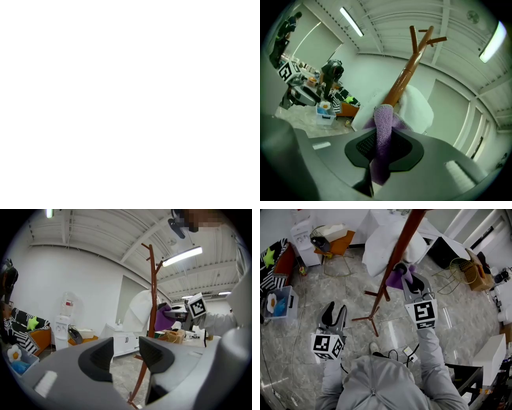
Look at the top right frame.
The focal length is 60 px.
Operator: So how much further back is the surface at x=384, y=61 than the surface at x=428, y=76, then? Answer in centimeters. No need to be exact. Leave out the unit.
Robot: 61
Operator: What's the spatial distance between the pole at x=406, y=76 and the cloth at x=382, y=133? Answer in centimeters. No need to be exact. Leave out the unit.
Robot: 14
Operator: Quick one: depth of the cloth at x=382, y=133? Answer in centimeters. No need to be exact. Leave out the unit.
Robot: 8
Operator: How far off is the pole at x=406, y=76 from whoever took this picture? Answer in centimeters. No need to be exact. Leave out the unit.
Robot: 15
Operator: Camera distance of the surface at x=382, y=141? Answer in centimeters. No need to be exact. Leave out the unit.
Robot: 8
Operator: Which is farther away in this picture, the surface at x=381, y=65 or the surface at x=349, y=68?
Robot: surface at x=349, y=68
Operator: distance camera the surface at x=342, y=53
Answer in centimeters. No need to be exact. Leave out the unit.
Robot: 220
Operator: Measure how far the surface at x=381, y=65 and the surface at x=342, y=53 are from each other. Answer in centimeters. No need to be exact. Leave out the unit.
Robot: 229
